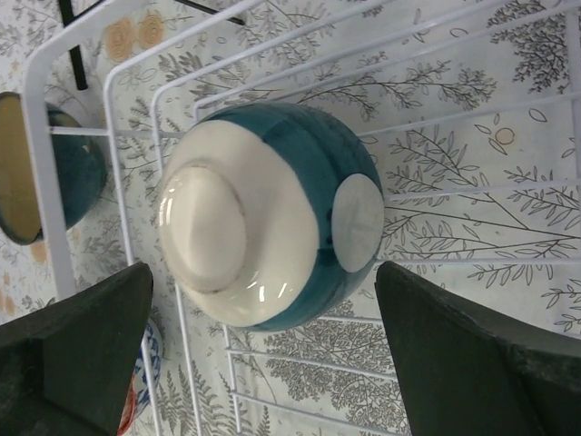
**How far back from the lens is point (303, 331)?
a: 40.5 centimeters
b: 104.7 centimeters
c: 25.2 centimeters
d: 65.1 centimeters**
c

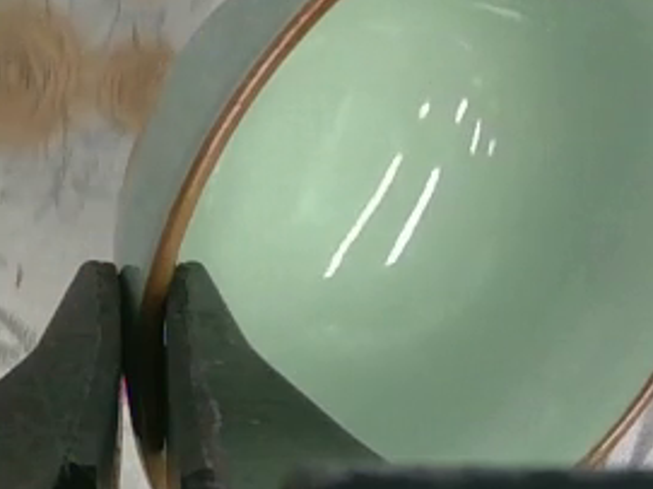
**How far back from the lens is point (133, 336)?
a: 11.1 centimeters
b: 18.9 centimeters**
a

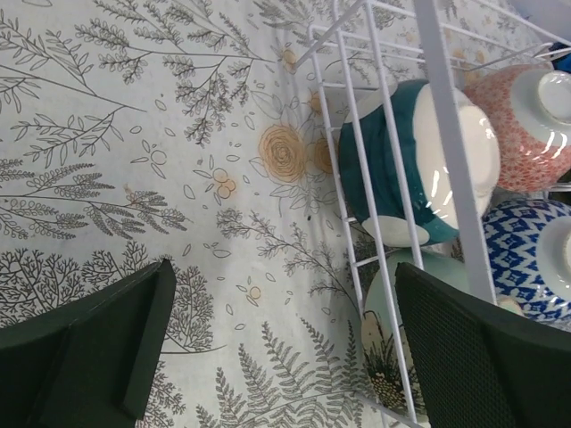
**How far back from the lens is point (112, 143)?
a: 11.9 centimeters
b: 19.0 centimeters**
b

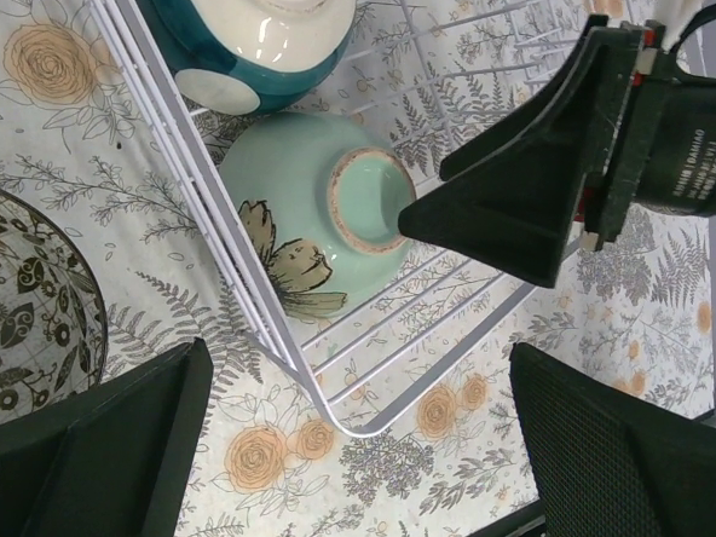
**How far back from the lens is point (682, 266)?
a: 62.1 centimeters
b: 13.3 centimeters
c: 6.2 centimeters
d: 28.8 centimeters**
a

